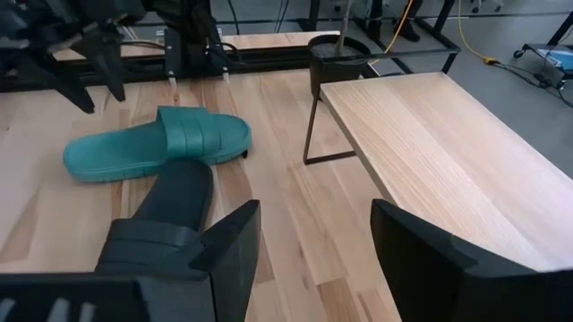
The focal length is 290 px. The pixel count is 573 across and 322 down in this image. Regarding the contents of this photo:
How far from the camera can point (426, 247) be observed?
0.07 meters

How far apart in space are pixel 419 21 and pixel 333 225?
11.542 feet

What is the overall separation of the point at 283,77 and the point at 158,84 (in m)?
0.26

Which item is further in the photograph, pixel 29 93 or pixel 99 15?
pixel 29 93

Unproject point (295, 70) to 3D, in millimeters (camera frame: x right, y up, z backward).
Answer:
(9, 211, -667)

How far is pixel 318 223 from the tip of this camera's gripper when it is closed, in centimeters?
29.8

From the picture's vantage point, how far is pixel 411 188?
0.878 ft

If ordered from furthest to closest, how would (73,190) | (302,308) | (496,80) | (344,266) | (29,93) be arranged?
(496,80), (29,93), (73,190), (344,266), (302,308)

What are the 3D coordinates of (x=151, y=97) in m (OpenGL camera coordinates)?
(-0.268, 0.122, -0.552)

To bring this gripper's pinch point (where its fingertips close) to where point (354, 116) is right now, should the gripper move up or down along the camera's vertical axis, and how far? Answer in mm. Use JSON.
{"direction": "up", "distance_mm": 70}

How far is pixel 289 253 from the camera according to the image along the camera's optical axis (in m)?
0.36

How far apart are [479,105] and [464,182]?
0.488ft

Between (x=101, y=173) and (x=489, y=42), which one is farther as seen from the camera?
(x=489, y=42)

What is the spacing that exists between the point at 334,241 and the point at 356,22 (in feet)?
10.46

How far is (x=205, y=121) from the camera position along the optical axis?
17.36 inches

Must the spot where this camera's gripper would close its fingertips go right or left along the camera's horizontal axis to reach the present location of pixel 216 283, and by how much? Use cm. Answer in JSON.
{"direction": "left", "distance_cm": 2.7}

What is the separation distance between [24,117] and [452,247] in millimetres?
649

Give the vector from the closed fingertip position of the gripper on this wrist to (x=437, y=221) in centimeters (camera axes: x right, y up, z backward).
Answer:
(11.3, -3.2, -13.6)

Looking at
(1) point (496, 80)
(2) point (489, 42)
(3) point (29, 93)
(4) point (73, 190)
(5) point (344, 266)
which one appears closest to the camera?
(5) point (344, 266)

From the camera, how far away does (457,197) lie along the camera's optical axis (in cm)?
26.5

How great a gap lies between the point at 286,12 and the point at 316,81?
9.469ft

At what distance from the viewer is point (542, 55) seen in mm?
2568

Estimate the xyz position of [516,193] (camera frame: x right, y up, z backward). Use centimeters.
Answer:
(21.3, -3.0, -27.4)

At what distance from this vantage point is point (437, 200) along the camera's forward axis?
26.0 centimetres

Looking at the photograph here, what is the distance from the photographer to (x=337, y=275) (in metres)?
0.35

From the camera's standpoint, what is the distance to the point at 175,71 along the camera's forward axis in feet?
1.90

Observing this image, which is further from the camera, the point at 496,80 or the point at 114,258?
the point at 496,80
